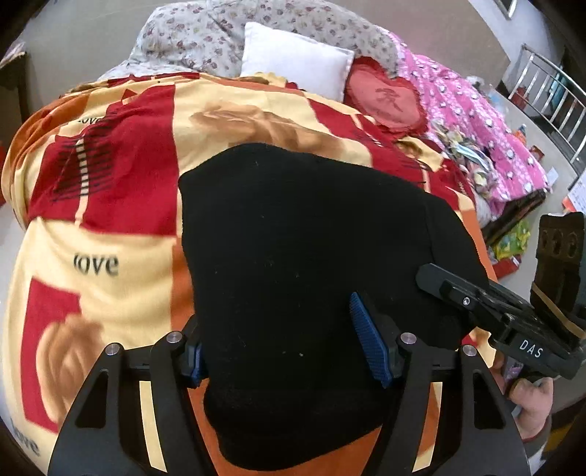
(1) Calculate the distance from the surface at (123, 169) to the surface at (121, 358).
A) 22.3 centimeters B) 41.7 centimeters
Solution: A
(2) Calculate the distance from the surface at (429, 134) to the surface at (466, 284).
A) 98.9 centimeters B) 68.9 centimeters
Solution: A
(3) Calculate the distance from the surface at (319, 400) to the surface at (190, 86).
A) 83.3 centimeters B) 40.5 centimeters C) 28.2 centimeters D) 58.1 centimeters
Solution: B
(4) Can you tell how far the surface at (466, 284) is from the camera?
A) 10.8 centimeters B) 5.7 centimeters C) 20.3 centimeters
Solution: A
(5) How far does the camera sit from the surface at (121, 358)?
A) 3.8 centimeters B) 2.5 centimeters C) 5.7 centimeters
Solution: C
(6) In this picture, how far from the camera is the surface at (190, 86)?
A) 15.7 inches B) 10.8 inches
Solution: B
